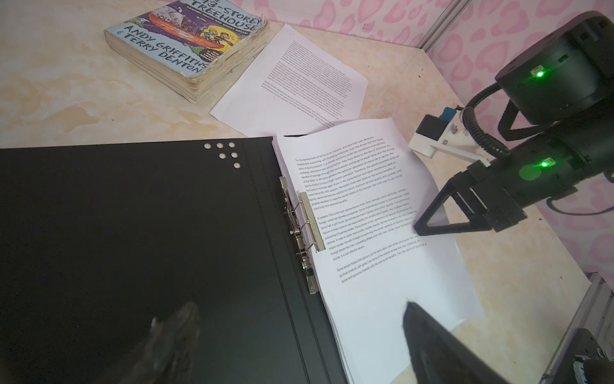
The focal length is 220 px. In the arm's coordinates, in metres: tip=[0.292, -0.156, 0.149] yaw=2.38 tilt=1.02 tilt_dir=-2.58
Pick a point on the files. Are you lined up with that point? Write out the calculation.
Files: at (382, 282)
Going straight down, the gripper lands at: (245, 319)
Gap right in the image ≈ 0.172 m
Gap up in the image ≈ 0.037 m
Image right, in the arm's axes = (cos(yaw), sin(yaw)) = (cos(2.38), sin(2.38)) = (-0.724, 0.690)
Image up, in the arm's axes = (-sin(yaw), cos(yaw)) = (-0.690, -0.724)
Move = gap right · image right + gap up · image up = 0.172 · (-0.724, 0.690) + 0.037 · (-0.690, -0.724) = (-0.150, 0.092) m
Goal = tip + move = (0.292, -0.156) + (-0.150, 0.092) = (0.142, -0.064) m
Length of the move = √((-0.150)² + 0.092²) = 0.176 m
Lined up (within 0.02 m)? 0.176 ≥ 0.02, so no
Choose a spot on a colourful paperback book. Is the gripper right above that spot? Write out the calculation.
Colourful paperback book: at (189, 43)
Going straight down, the gripper lands at: (245, 319)
Gap right in the image ≈ -0.115 m
Gap up in the image ≈ 0.313 m
Image right, in the arm's axes = (cos(yaw), sin(yaw)) = (cos(2.38), sin(2.38)) = (-0.724, 0.690)
Image up, in the arm's axes = (-sin(yaw), cos(yaw)) = (-0.690, -0.724)
Move = gap right · image right + gap up · image up = -0.115 · (-0.724, 0.690) + 0.313 · (-0.690, -0.724) = (-0.133, -0.306) m
Goal = tip + move = (0.292, -0.156) + (-0.133, -0.306) = (0.159, -0.462) m
Length of the move = √((-0.133)² + (-0.306)²) = 0.334 m
Lined up (within 0.02 m)? 0.334 ≥ 0.02, so no
